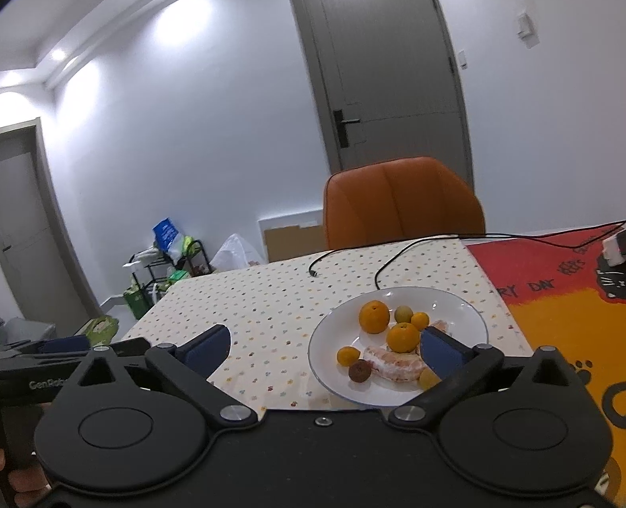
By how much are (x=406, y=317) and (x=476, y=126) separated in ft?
5.033

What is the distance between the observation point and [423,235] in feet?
2.630

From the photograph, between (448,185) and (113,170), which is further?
(113,170)

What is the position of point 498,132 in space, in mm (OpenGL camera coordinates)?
(896, 596, -1151)

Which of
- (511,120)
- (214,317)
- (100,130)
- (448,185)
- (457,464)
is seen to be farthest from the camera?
(100,130)

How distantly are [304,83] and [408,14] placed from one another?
2.650 ft

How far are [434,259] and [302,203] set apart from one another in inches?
55.52

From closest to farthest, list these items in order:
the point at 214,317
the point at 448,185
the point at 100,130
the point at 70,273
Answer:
the point at 214,317, the point at 448,185, the point at 100,130, the point at 70,273

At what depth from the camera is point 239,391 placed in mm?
338

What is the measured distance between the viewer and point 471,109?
1393 millimetres

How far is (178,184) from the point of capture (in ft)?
6.304

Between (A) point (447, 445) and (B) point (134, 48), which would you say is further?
(B) point (134, 48)

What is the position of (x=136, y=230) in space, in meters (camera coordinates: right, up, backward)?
(-1.442, 0.196, -2.115)

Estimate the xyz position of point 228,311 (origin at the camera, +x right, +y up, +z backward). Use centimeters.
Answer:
(-15.9, -10.8, -53.1)

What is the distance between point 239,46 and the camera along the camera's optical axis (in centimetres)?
149.8

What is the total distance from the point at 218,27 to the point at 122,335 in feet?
7.784

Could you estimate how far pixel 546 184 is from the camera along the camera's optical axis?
0.853 metres

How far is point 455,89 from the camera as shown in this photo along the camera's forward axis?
1.443m

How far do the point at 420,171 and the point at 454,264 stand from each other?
0.389 metres

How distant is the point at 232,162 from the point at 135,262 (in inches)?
41.28

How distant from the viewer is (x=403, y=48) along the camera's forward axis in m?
1.395

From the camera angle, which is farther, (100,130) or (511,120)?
(100,130)

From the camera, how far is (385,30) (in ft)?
4.468
